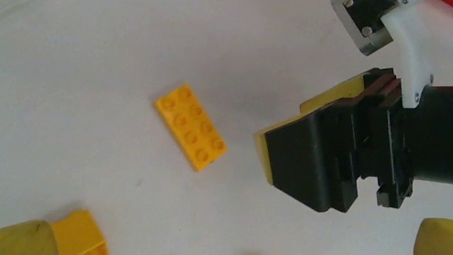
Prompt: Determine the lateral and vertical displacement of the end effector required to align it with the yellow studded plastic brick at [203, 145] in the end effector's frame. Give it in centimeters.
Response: Move the gripper 2.3 cm left and 8.0 cm down.

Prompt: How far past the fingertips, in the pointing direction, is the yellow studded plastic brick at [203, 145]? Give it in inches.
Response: About 6.8 in along the axis.

